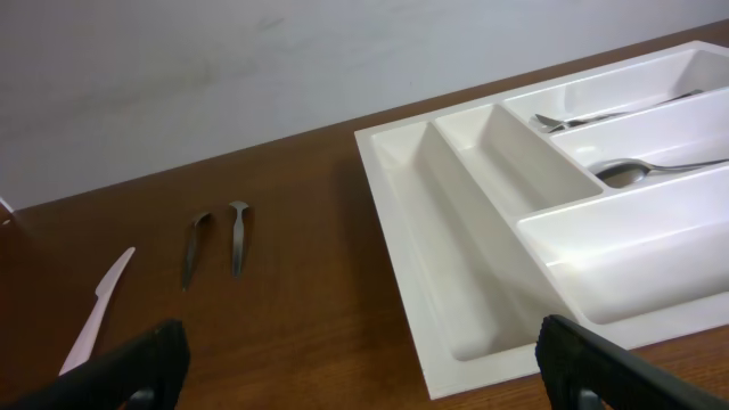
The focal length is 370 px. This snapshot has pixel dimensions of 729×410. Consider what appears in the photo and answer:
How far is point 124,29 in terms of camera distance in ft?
1.664

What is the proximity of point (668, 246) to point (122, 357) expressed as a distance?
354 millimetres

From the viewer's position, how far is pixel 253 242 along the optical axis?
406 millimetres

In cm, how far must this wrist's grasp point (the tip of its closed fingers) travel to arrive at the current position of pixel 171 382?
4.7

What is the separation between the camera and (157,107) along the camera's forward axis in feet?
1.864

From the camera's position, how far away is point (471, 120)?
445mm

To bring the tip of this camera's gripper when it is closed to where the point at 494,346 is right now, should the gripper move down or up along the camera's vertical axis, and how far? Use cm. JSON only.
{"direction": "down", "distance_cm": 6.2}

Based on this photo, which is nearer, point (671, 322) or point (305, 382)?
point (671, 322)

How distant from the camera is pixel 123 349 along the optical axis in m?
0.074

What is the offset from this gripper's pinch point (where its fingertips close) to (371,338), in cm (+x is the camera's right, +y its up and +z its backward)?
(0.5, -6.7, -18.4)

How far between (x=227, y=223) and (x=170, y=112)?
25.3 centimetres

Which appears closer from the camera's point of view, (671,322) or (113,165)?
(671,322)

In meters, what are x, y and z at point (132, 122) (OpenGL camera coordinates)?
(-0.366, 0.131, -0.575)

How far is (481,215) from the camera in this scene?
316 mm

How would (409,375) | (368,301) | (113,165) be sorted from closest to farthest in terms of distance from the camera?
(409,375) → (368,301) → (113,165)

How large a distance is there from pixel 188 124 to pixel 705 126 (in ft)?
2.180

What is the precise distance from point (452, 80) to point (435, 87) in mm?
30

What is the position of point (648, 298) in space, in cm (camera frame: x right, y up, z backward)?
(19.7, -6.5, -25.5)

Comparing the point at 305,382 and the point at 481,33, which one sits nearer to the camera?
the point at 305,382

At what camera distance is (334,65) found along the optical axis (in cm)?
56.9

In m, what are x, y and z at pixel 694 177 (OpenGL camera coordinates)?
(0.243, 0.022, -0.271)

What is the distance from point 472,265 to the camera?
12.29 inches

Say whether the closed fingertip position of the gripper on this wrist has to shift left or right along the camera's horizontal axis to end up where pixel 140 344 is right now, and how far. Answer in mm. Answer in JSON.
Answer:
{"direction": "left", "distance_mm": 46}

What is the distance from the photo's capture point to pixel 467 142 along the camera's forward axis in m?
0.457

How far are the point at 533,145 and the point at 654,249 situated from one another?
13.9cm

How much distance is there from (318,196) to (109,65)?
0.375 meters

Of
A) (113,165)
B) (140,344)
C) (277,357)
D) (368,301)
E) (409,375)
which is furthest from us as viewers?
(113,165)
